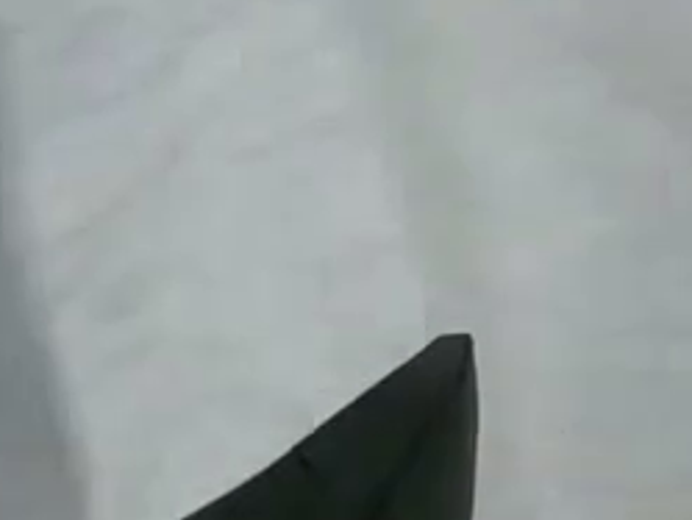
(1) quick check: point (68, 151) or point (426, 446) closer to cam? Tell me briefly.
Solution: Looks like point (426, 446).
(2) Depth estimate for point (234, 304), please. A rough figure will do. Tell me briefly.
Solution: Its depth is about 0.35m.
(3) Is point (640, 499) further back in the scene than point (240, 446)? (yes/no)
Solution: no
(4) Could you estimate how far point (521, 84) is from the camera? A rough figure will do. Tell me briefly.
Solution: Maybe 0.29m.
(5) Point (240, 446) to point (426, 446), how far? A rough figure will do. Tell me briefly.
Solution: 0.28m
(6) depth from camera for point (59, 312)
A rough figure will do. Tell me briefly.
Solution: Estimated at 0.40m.
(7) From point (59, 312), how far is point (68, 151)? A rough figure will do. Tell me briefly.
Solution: Around 0.06m.
